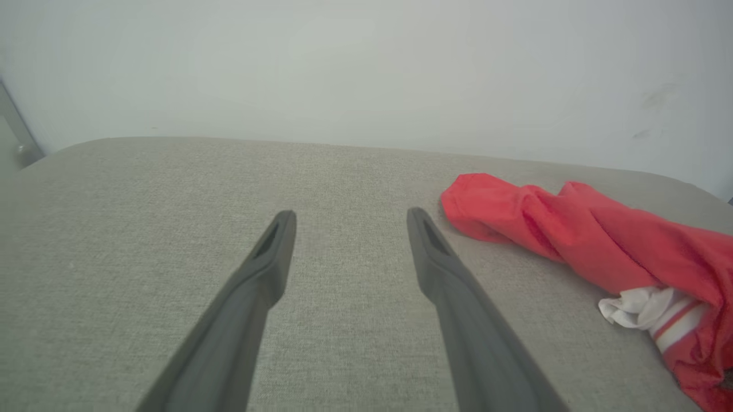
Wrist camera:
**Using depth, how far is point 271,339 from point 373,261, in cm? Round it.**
9 centimetres

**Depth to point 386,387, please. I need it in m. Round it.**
0.16 metres

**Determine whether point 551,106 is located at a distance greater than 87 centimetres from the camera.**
no

